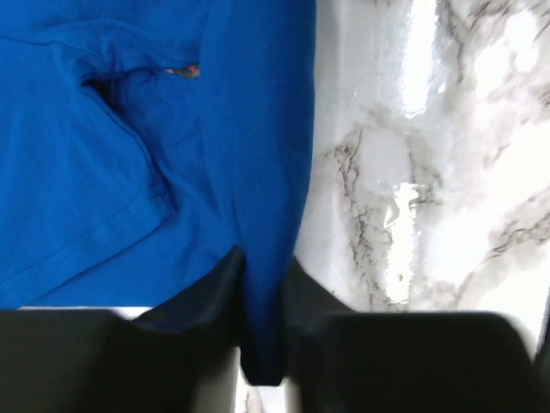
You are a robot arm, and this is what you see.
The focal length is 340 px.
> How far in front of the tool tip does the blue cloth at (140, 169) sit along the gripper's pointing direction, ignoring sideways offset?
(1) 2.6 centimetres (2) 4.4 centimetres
(2)
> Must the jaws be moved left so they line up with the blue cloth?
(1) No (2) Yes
(2)
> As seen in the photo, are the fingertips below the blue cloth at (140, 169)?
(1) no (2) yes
(2)
